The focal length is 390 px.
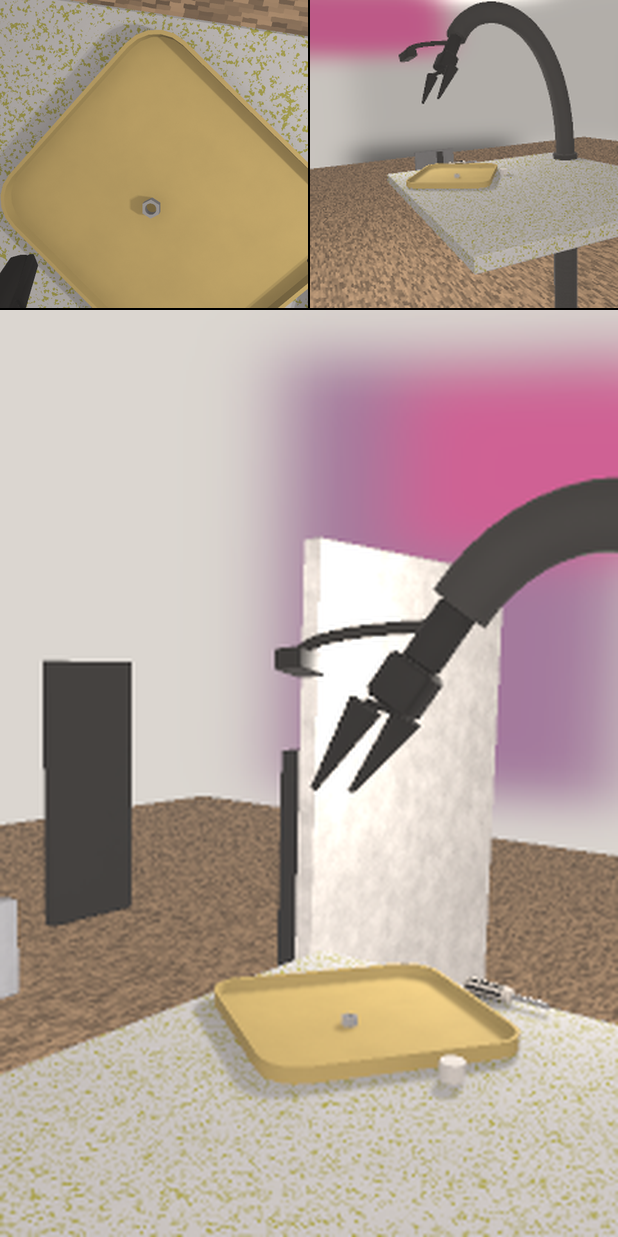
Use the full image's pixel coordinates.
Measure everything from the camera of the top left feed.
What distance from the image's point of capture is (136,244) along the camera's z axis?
38.2 centimetres

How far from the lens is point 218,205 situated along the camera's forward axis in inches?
14.27

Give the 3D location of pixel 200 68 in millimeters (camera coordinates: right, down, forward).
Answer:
(42, -77, 348)

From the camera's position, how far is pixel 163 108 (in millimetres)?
359

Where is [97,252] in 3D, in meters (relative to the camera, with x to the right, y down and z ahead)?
(-0.057, 0.099, 0.390)

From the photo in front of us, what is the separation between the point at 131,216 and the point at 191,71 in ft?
0.491

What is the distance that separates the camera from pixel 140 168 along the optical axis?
1.217 feet

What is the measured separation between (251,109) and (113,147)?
133 millimetres

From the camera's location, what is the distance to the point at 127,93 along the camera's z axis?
0.363 metres

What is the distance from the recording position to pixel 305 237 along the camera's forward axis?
1.156ft

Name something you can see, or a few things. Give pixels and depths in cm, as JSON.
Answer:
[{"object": "tray", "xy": [200, 180], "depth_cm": 36.2}, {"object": "nut", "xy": [149, 213], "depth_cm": 37.0}]

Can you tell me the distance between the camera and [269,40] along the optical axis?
33.8cm

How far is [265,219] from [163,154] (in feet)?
0.370

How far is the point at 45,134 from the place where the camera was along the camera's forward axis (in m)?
0.369

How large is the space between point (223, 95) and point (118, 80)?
98 millimetres
